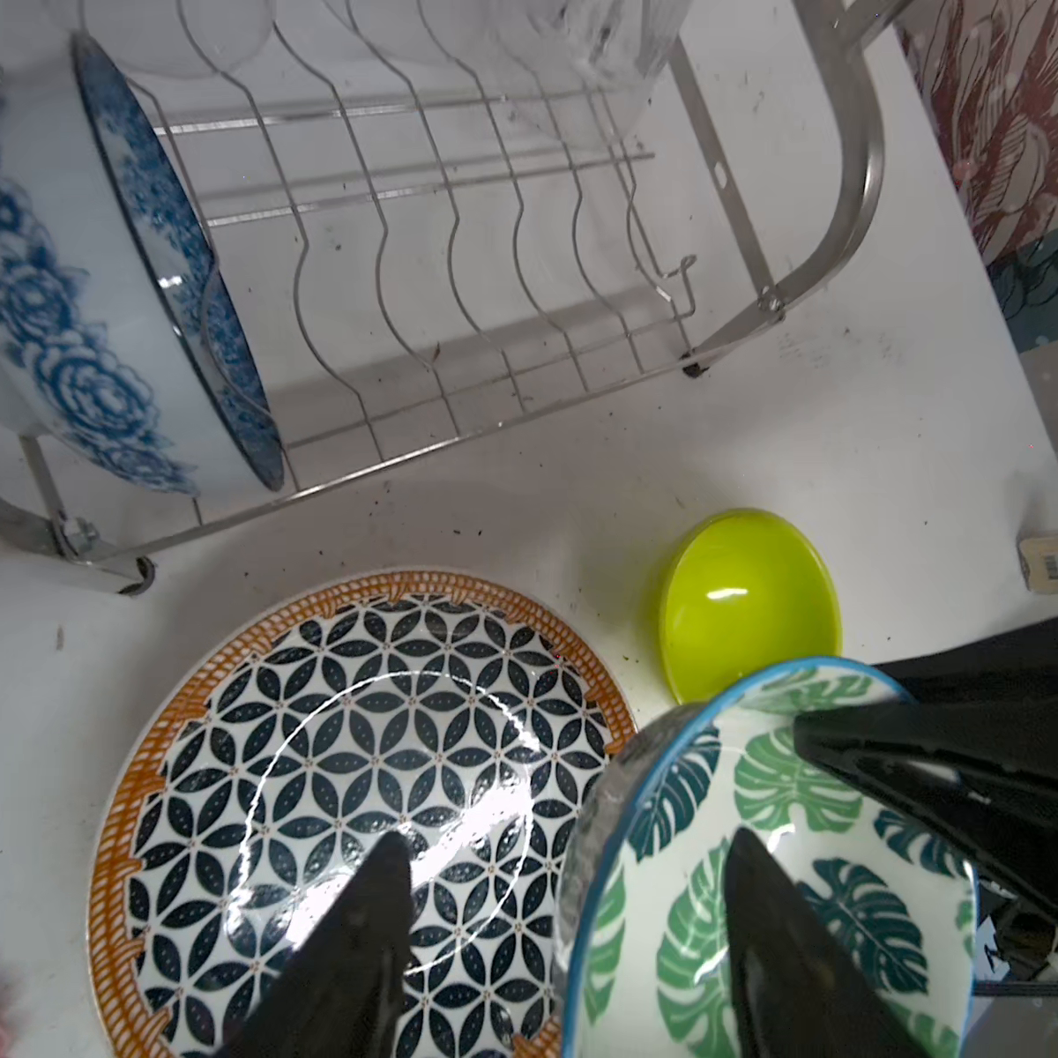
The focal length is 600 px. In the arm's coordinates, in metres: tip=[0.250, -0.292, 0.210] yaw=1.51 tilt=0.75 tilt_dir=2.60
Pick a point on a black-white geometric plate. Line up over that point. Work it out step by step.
Black-white geometric plate: at (412, 707)
Where the gripper would land: (392, 719)
Offset right in the image ≈ 0.008 m
Offset up in the image ≈ 0.004 m
Image right, in the arm's axes = (cos(yaw), sin(yaw)) = (cos(1.51), sin(1.51)) = (0.061, 0.998)
Image up, in the arm's axes = (-sin(yaw), cos(yaw)) = (-0.998, 0.061)
Move = offset right × image right + offset up × image up = 0.008 × (0.061, 0.998) + 0.004 × (-0.998, 0.061) = (-0.004, 0.008) m
New position = tip + move = (0.250, -0.292) + (-0.004, 0.008) = (0.246, -0.284) m
Distance to move = √((-0.004)² + 0.008²) = 0.009 m
Already lined up (within 0.02 m)? 0.009 < 0.02, so yes
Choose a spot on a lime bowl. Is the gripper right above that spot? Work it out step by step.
Lime bowl: at (747, 611)
Where the gripper would land: (392, 719)
Offset right in the image ≈ 0.187 m
Offset up in the image ≈ 0.044 m
Image right, in the arm's axes = (cos(yaw), sin(yaw)) = (cos(1.51), sin(1.51)) = (0.061, 0.998)
Image up, in the arm's axes = (-sin(yaw), cos(yaw)) = (-0.998, 0.061)
Move = offset right × image right + offset up × image up = 0.187 × (0.061, 0.998) + 0.044 × (-0.998, 0.061) = (-0.033, 0.189) m
New position = tip + move = (0.250, -0.292) + (-0.033, 0.189) = (0.217, -0.103) m
Distance to move = √((-0.033)² + 0.189²) = 0.192 m
Lined up (within 0.02 m)? 0.192 ≥ 0.02, so no
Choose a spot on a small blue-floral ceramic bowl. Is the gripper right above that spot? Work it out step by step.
Small blue-floral ceramic bowl: at (83, 258)
Where the gripper would land: (392, 719)
Offset right in the image ≈ -0.087 m
Offset up in the image ≈ 0.106 m
Image right, in the arm's axes = (cos(yaw), sin(yaw)) = (cos(1.51), sin(1.51)) = (0.061, 0.998)
Image up, in the arm's axes = (-sin(yaw), cos(yaw)) = (-0.998, 0.061)
Move = offset right × image right + offset up × image up = -0.087 × (0.061, 0.998) + 0.106 × (-0.998, 0.061) = (-0.111, -0.080) m
New position = tip + move = (0.250, -0.292) + (-0.111, -0.080) = (0.139, -0.372) m
Distance to move = √((-0.111)² + (-0.080)²) = 0.137 m
Lined up (within 0.02 m)? 0.137 ≥ 0.02, so no
